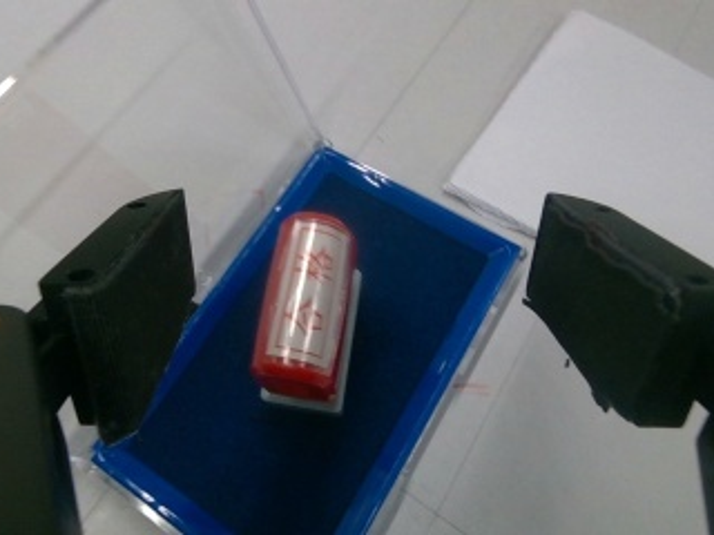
Q: What distance is the blue-lined box at (416, 335) from the camera at?
A: Looks like 0.158 metres.
Q: What depth would a depth sensor at the camera report for the red cylindrical stamp at (304, 306)?
A: Maybe 0.104 metres.
Q: Depth of pixel (478, 513) from the viewer?
A: Pixel (478, 513) sits about 0.151 metres away.
Q: Camera distance of pixel (460, 335)?
A: The depth is 0.157 metres.
Q: Pixel (97, 108) is how far from the camera?
A: 0.206 metres.
Q: I need to know which is nearer the camera, pixel (346, 119) or pixel (458, 480).
A: It's pixel (458, 480).
Q: Report the depth value at pixel (637, 81).
A: That's 0.210 metres.
